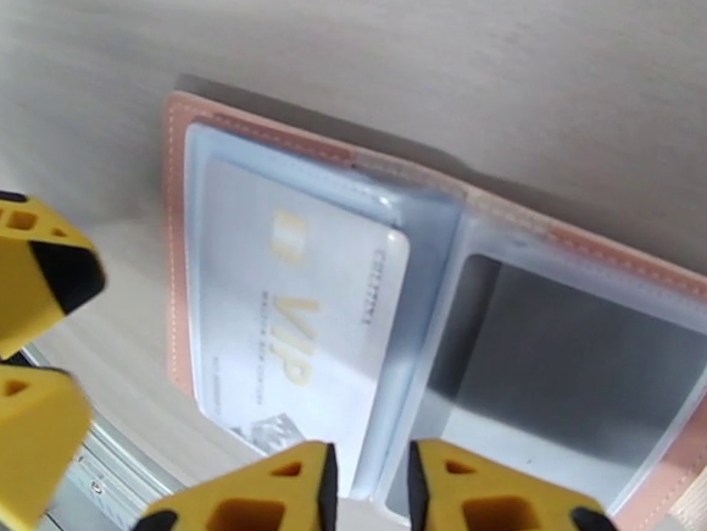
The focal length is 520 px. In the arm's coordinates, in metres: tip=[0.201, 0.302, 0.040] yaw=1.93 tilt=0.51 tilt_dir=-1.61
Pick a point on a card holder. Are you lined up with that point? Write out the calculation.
Card holder: pixel (547, 347)
Spot straight below the gripper: (431, 410)
Error right in the image ≈ 0.023 m
Error up in the image ≈ 0.020 m
Image right, in the arm's axes = (cos(yaw), sin(yaw)) = (cos(1.93), sin(1.93)) = (-0.352, 0.936)
Image up, in the arm's axes = (-sin(yaw), cos(yaw)) = (-0.936, -0.352)
Move = error right × image right + error up × image up = 0.023 × (-0.352, 0.936) + 0.020 × (-0.936, -0.352) = (-0.027, 0.014) m
Target = tip + move = (0.201, 0.302) + (-0.027, 0.014) = (0.174, 0.316) m
Length of the move = √((-0.027)² + 0.014²) = 0.030 m
Lined up (within 0.02 m)? 0.030 ≥ 0.02, so no
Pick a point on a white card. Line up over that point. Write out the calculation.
White card: pixel (300, 277)
Spot straight below the gripper: (431, 410)
Error right in the image ≈ -0.030 m
Error up in the image ≈ 0.027 m
Image right, in the arm's axes = (cos(yaw), sin(yaw)) = (cos(1.93), sin(1.93)) = (-0.352, 0.936)
Image up, in the arm's axes = (-sin(yaw), cos(yaw)) = (-0.936, -0.352)
Move = error right × image right + error up × image up = -0.030 × (-0.352, 0.936) + 0.027 × (-0.936, -0.352) = (-0.015, -0.038) m
Target = tip + move = (0.201, 0.302) + (-0.015, -0.038) = (0.186, 0.264) m
Length of the move = √((-0.015)² + (-0.038)²) = 0.041 m
Lined up already (within 0.02 m)? 0.041 ≥ 0.02, so no
